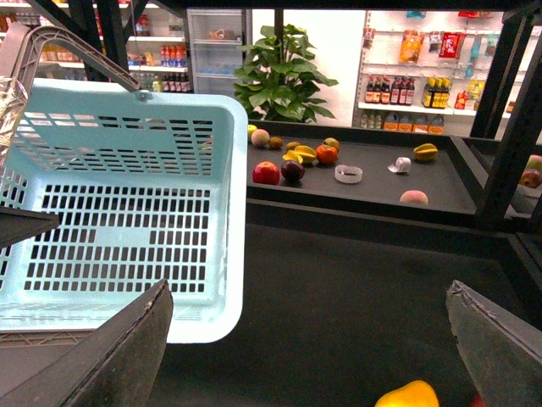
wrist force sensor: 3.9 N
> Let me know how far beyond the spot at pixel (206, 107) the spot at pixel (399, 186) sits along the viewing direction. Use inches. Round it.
about 30 in
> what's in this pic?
A pale blue plastic basket held up over a dark surface in a shop-like scene, with fruit and stocked shelves behind it.
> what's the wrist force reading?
3.9 N
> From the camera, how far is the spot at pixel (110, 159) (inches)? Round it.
about 20 in
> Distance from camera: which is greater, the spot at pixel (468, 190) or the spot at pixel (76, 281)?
the spot at pixel (468, 190)
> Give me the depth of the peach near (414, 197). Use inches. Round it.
about 39 in
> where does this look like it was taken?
A grocery store or a mockup of one
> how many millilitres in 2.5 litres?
2500 mL
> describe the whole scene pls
A light blue slatted basket takes up the left side, above a dark counter or floor. Behind it is a dark display with assorted fruit and a few small white items, plus a leafy green plant. Shelves of bottles and packaged goods line the back.
